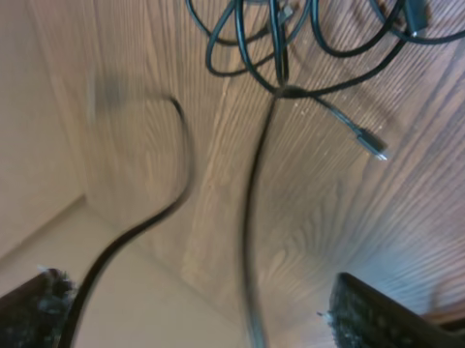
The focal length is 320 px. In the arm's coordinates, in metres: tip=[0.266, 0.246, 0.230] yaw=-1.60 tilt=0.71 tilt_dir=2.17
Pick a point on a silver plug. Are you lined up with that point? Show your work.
Silver plug: at (373, 145)
Going straight down, the gripper lands at: (392, 25)
Offset right in the image ≈ 0.026 m (measured parallel to the ground, though from here the point appears left of the landing spot)
Offset up in the image ≈ -0.107 m
Image right, in the arm's axes = (cos(yaw), sin(yaw)) = (cos(-1.60), sin(-1.60)) = (-0.029, -1.000)
Image up, in the arm's axes = (-sin(yaw), cos(yaw)) = (1.000, -0.029)
Move = offset right · image right + offset up · image up = 0.026 · (-0.029, -1.000) + (-0.107) · (1.000, -0.029) = (-0.108, -0.023) m
Goal = tip + move = (0.266, 0.246) + (-0.108, -0.023) = (0.158, 0.223) m
Distance to move = √((-0.108)² + (-0.023)²) = 0.110 m
Lined up (within 0.02 m)? 0.110 ≥ 0.02, so no
